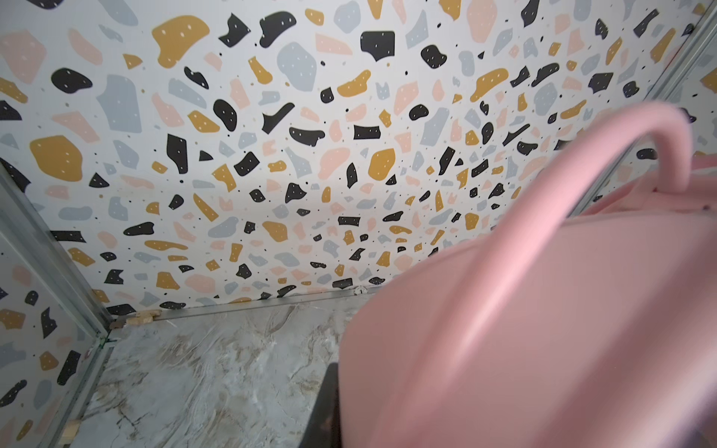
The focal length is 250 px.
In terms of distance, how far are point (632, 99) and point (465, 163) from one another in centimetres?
40.8

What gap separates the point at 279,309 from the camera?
0.600 metres

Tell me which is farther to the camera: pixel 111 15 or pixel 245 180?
pixel 245 180

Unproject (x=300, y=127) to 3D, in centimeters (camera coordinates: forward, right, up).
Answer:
(42.4, -9.1, 17.0)

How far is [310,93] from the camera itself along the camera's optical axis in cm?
39.8

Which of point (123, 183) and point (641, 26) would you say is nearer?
point (123, 183)

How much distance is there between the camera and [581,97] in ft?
1.753

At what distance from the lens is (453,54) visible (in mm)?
423

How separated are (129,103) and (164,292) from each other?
0.363 meters

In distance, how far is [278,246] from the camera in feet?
1.825

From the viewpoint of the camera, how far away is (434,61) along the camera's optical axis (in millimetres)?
422

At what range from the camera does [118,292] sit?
514mm

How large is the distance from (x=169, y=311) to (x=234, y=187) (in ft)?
1.113

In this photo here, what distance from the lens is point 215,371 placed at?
1.579 feet

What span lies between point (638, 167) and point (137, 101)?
1.032 metres

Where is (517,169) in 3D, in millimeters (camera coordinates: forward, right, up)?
(608, 395, 150)

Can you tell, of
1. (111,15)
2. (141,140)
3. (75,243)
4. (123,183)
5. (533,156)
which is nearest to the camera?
(111,15)

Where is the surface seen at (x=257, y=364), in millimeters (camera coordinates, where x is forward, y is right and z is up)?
(502, -191, -240)

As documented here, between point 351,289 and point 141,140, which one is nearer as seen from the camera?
point 141,140

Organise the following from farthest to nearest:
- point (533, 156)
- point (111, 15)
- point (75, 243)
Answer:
point (533, 156)
point (75, 243)
point (111, 15)

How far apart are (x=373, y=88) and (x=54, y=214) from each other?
0.544 m

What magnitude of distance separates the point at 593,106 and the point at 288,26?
0.654 meters

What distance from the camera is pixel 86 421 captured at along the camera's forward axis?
1.313 feet
